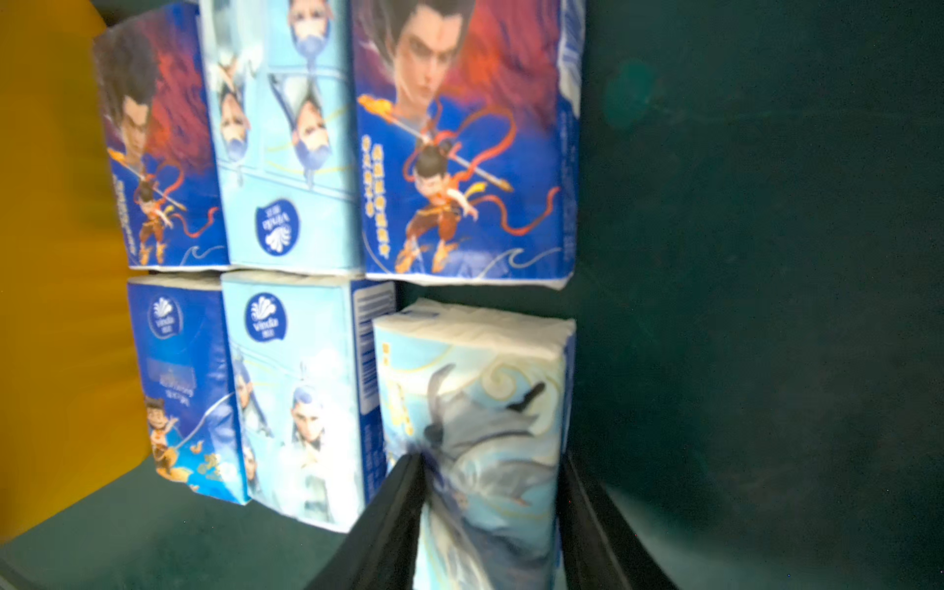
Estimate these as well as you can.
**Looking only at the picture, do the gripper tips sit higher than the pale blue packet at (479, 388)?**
No.

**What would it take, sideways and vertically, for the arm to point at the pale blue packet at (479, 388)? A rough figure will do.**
0 centimetres right, 3 centimetres up.

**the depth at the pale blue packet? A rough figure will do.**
8 centimetres.

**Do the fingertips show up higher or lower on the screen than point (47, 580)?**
Higher.

